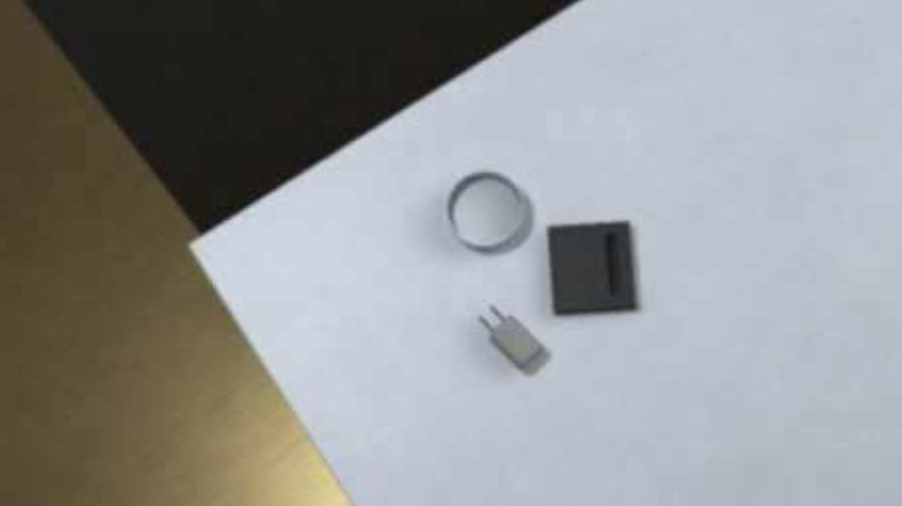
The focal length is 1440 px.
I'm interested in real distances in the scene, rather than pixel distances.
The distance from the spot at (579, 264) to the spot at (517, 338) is 8.1 cm.
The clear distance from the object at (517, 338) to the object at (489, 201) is 4.9 cm.
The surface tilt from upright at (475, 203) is 90 deg.
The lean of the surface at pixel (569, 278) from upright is 90 deg.
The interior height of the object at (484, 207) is 1.4 cm.
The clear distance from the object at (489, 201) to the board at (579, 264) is 2.1 cm.
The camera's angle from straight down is 17 deg.
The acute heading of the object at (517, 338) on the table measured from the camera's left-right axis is 47 deg.
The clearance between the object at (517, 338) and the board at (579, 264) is 2.6 cm.
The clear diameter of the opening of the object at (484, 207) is 6.2 cm.
